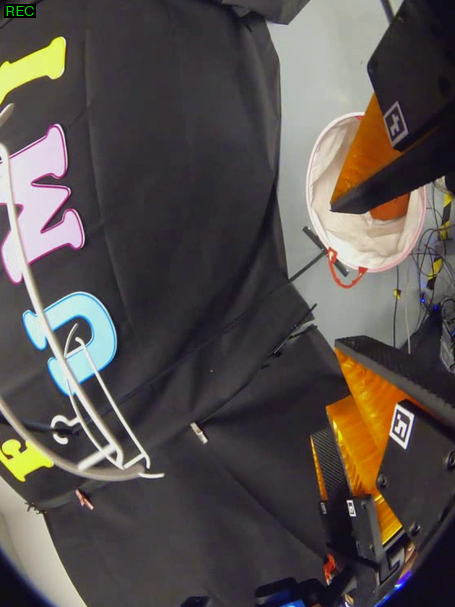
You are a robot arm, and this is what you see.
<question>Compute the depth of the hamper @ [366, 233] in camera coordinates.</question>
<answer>approx. 72.4 cm</answer>
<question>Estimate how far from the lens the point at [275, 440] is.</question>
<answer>approx. 112.2 cm</answer>
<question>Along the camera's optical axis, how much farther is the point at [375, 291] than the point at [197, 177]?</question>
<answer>approx. 26.7 cm</answer>
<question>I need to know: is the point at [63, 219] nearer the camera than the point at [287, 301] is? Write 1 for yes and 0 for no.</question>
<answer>1</answer>
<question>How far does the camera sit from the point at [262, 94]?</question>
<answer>approx. 89.3 cm</answer>
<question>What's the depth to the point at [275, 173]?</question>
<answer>approx. 128.4 cm</answer>
